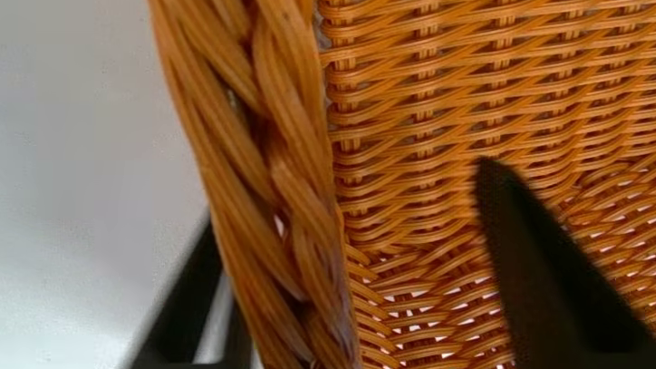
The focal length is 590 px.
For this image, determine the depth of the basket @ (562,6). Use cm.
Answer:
16.0 cm
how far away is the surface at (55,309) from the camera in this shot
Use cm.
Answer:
15.8 cm
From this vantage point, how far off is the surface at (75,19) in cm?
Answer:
12.5 cm
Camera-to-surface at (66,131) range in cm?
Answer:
13.6 cm
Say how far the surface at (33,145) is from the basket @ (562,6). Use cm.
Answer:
13.9 cm
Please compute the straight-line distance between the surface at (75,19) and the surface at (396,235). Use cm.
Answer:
10.2 cm
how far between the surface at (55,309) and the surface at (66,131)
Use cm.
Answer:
5.3 cm
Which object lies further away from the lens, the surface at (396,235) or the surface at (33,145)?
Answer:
the surface at (396,235)
